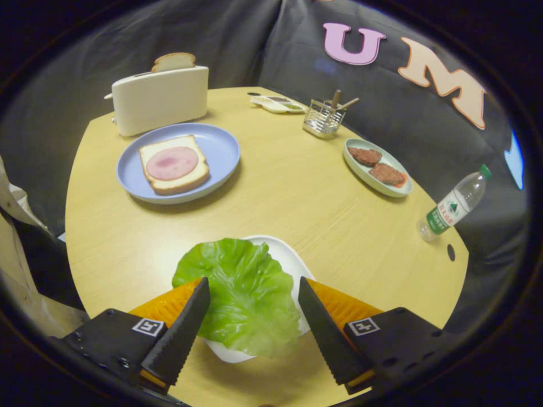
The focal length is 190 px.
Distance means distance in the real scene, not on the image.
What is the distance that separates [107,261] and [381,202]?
0.481 metres

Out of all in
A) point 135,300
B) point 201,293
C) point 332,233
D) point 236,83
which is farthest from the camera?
point 236,83

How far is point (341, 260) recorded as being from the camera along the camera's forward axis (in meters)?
0.234

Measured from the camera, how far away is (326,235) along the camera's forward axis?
25.9 centimetres

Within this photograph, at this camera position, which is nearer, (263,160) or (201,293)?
(201,293)

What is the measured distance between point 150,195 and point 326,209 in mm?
269

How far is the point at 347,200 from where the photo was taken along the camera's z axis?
0.317 meters

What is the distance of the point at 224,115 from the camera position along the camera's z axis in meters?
0.448

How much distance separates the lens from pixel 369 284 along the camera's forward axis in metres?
0.214

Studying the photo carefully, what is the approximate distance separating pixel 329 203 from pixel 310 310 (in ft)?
0.740

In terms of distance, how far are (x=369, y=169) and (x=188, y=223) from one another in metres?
0.410

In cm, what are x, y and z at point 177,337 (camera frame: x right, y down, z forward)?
(-4.5, 7.5, 5.8)

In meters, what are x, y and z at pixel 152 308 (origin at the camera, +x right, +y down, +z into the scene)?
(-0.071, 0.072, 0.077)

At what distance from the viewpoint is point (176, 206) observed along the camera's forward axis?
9.25 inches

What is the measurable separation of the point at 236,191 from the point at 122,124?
1.018ft

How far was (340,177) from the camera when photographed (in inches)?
14.07

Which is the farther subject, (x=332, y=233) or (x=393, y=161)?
(x=393, y=161)

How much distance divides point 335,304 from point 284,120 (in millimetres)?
523

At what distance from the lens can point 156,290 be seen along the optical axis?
15.6cm

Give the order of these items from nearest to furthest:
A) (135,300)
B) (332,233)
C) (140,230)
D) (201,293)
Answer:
(201,293)
(135,300)
(140,230)
(332,233)

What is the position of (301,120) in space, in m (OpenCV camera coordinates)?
(0.096, -0.295, 0.515)

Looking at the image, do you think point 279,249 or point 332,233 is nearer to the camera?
point 279,249

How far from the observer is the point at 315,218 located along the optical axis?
0.276 meters
